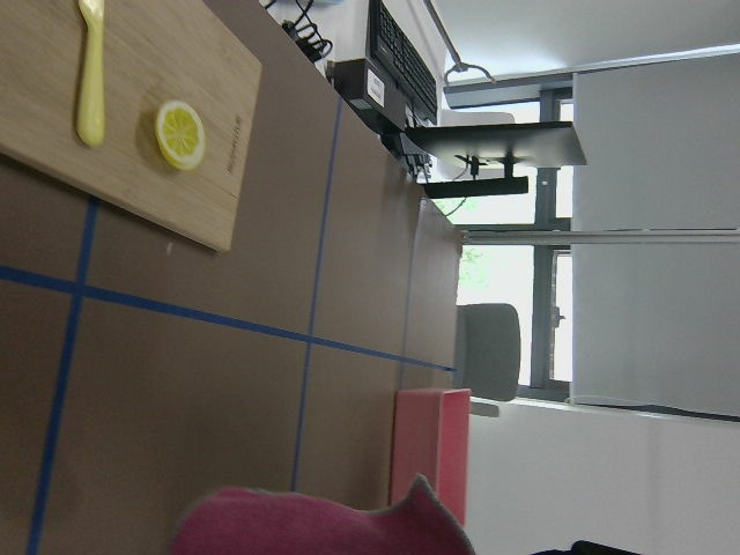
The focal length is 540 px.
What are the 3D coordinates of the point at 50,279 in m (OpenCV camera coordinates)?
(-0.260, -0.001, 0.436)

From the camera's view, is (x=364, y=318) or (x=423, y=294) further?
(x=423, y=294)

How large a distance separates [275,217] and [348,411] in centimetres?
32.3

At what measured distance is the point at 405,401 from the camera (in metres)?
0.967

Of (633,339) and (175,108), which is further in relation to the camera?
(633,339)

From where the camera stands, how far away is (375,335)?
89.3 cm

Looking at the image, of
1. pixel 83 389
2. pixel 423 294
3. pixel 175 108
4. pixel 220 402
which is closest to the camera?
pixel 83 389

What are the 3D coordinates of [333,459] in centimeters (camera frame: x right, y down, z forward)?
(-5.3, 25.7, 77.3)

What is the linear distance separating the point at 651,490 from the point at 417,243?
159.0 centimetres

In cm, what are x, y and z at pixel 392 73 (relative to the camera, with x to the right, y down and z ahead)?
(4.4, -41.5, 107.6)

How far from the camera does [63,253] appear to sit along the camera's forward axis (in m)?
0.447

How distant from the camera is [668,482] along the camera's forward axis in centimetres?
197.4

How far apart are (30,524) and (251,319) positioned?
296 mm

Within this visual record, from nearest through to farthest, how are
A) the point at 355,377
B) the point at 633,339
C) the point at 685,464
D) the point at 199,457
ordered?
1. the point at 199,457
2. the point at 355,377
3. the point at 685,464
4. the point at 633,339

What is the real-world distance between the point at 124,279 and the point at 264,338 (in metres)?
0.201

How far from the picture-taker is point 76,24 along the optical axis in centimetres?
44.8

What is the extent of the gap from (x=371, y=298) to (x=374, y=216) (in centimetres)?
13.9

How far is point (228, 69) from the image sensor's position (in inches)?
23.81

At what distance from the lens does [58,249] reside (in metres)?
0.444

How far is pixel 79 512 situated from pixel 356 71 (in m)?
0.738

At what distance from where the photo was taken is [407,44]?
114.2 cm

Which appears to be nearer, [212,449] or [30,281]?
[30,281]

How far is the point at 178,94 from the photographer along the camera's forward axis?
54.1cm
